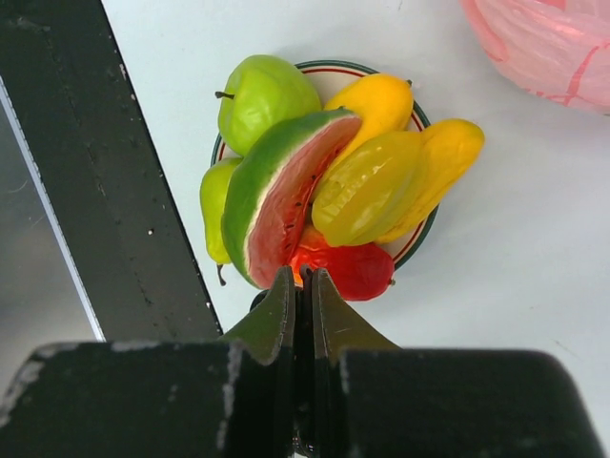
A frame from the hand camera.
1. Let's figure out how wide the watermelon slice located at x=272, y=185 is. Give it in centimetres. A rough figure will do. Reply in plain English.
The breadth of the watermelon slice located at x=272, y=185 is about 6 cm.
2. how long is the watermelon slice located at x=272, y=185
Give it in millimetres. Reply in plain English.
Based on the photo, the length of the watermelon slice located at x=272, y=185 is estimated at 118 mm.
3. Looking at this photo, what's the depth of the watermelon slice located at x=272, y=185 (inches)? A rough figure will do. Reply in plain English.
The distance from the camera to the watermelon slice located at x=272, y=185 is 9 in.
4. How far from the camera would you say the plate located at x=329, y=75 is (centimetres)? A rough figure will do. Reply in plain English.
From where the picture was taken, the plate located at x=329, y=75 is about 32 cm away.
